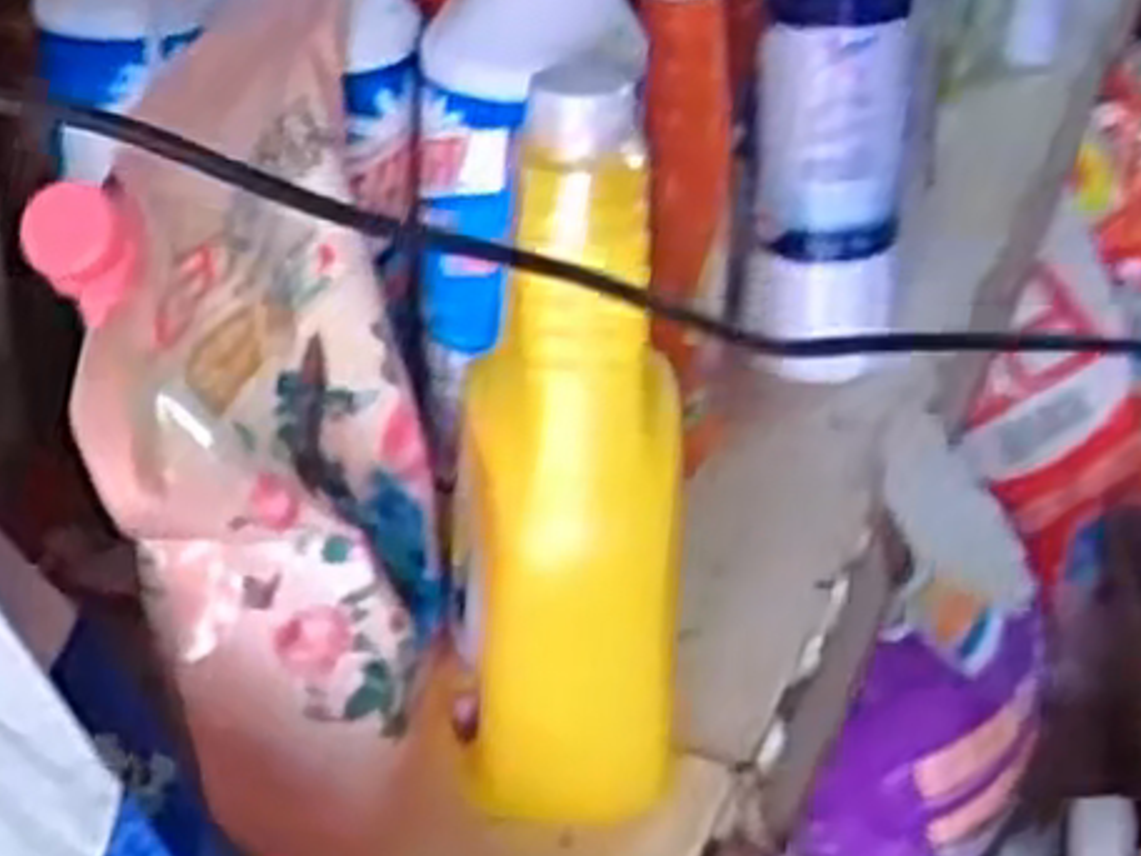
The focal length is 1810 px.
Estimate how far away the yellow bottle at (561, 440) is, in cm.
53.6
